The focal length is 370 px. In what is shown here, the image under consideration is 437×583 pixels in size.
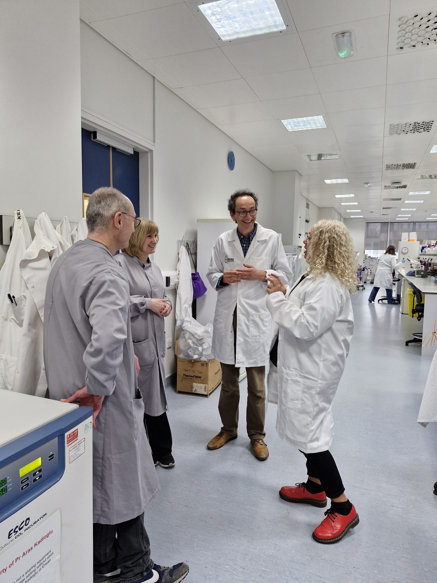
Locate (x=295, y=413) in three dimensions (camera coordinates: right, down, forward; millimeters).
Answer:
(339, 533, 1604)

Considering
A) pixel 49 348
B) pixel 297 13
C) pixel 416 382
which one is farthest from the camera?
pixel 416 382

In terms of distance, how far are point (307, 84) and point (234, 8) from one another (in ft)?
4.14

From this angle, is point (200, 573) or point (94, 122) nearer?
point (200, 573)

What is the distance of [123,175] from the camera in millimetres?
3135

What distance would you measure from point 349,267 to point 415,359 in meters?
3.66

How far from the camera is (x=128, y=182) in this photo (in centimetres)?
321

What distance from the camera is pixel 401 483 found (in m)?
2.11

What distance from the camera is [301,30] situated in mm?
2539

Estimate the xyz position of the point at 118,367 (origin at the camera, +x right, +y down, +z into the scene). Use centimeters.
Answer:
(-32, 25, 118)

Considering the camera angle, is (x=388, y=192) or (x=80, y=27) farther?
(x=388, y=192)

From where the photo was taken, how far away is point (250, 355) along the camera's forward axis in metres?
2.34

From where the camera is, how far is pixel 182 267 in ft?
11.9

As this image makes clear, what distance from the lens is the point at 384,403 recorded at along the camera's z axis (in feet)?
10.5

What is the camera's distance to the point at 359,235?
16.3m

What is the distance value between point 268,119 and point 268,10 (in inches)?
77.2

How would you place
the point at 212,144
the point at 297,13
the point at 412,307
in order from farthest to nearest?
the point at 412,307
the point at 212,144
the point at 297,13

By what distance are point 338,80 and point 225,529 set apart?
352 centimetres

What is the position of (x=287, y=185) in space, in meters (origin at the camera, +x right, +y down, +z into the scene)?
(1.31, -2.00, 6.93)

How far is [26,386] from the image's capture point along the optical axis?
1.50m

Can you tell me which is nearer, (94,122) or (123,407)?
(123,407)

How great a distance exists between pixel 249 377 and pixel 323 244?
1135 millimetres

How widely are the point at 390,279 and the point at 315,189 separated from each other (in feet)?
9.59
